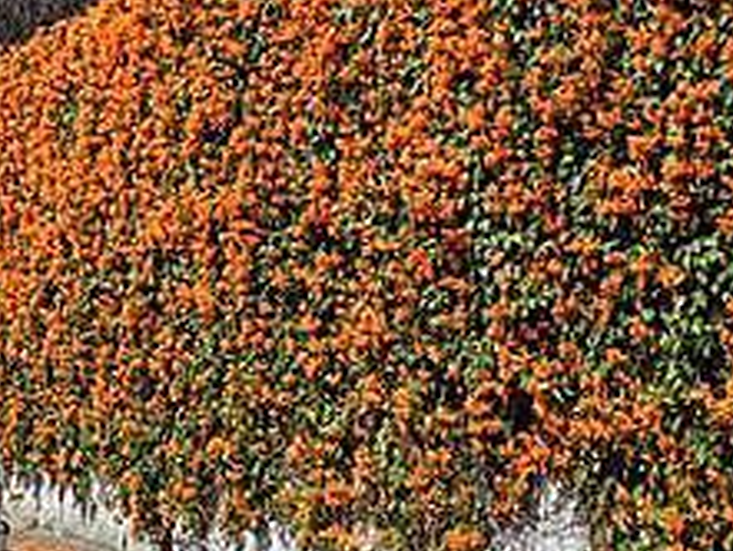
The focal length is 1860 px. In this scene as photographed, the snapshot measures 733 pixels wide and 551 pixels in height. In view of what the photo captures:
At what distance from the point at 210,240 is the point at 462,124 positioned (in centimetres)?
293

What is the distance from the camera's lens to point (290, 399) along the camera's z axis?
10.6m

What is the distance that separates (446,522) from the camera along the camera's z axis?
30.2 ft

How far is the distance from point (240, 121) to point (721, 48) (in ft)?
14.4

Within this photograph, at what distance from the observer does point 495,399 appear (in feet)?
28.6

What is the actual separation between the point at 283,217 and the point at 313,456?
1.39m

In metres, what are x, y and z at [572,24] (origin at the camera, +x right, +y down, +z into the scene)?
(0.90, -1.10, 8.28)

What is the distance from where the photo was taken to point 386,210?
31.5 ft

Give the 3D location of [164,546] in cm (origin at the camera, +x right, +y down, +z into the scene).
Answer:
(-135, 180, 1243)

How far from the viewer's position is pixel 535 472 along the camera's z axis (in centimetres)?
851

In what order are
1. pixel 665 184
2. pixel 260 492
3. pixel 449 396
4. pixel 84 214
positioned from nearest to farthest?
pixel 665 184 < pixel 449 396 < pixel 260 492 < pixel 84 214

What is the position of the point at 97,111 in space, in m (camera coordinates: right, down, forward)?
(-1.95, -1.19, 13.43)

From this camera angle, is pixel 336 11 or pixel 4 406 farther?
pixel 4 406

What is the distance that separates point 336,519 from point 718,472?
3.28m

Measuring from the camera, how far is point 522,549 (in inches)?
346

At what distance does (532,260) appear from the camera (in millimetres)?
8401

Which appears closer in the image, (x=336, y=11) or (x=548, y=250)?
(x=548, y=250)

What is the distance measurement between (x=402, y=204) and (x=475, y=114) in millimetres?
887

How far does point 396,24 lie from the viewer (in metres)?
9.64

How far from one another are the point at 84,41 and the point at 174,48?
6.20 feet

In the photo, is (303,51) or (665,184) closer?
(665,184)

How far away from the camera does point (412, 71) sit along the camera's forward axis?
31.1 ft

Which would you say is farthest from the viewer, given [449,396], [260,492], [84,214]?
[84,214]
